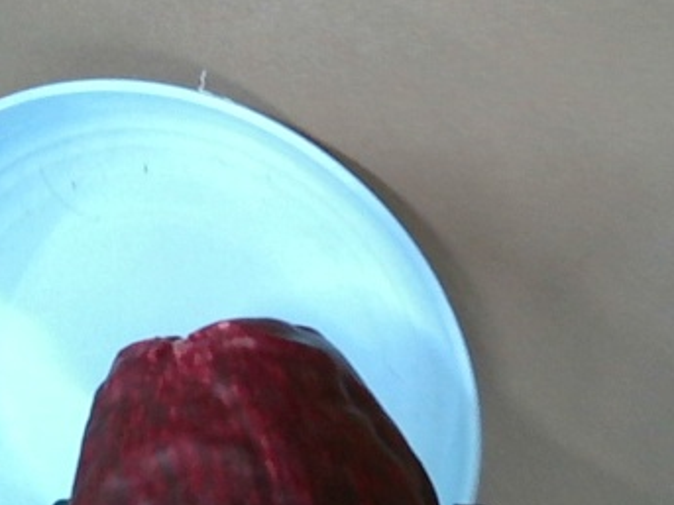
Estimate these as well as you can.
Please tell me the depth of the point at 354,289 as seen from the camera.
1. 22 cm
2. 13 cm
1
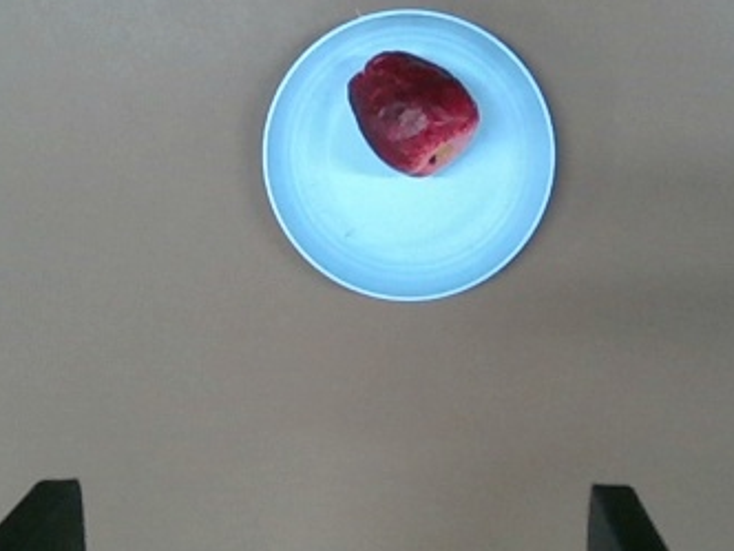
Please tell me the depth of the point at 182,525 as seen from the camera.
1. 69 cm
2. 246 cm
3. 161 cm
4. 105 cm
1
